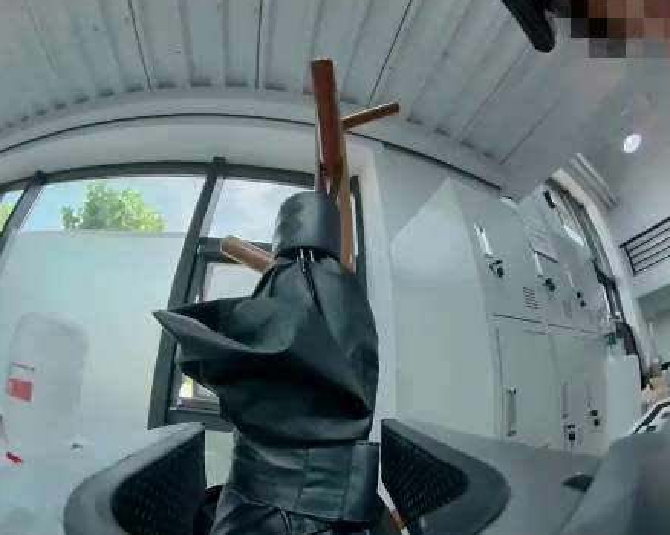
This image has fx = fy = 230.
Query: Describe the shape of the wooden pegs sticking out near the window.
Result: Straight, thin cylinders
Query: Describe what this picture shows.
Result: A black leather-like item is in front of a wooden rack with pegs, in a bright room with large windows and a row of lockers.
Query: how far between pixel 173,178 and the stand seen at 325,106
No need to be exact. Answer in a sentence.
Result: Taking depth into account, pixel 173,178 and the stand seen at 325,106 are 166 cm apart.
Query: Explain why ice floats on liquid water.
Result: Ice floats because it is less dense than liquid water.
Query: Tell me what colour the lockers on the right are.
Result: The lockers on the right are white.
